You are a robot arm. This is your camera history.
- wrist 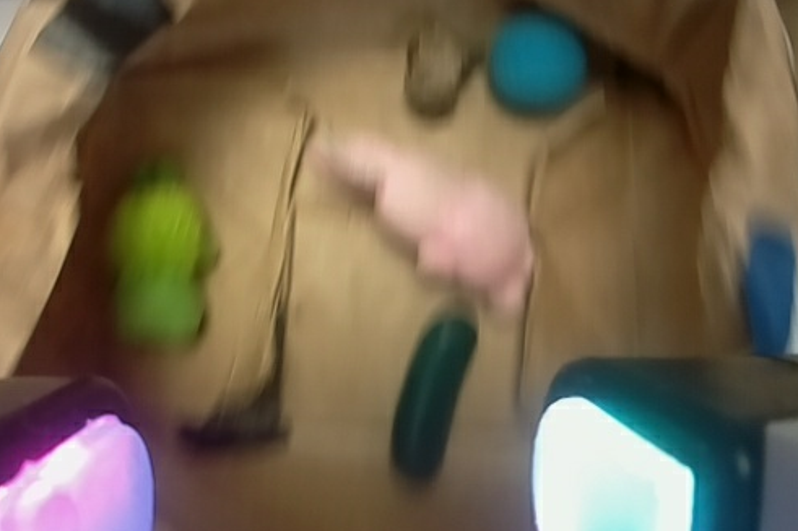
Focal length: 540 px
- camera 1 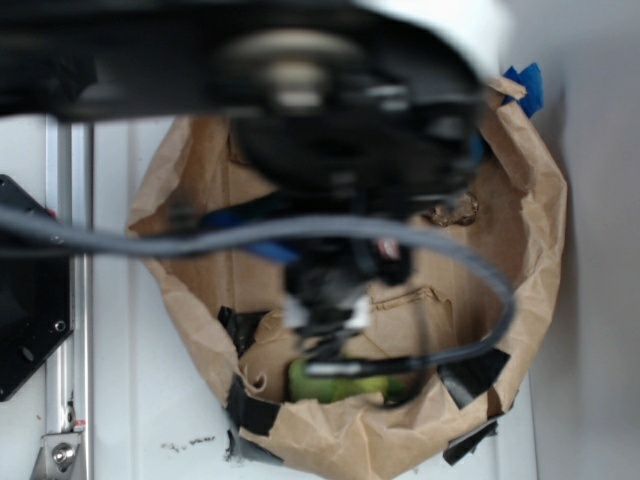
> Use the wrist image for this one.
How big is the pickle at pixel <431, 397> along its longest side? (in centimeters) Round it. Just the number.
7
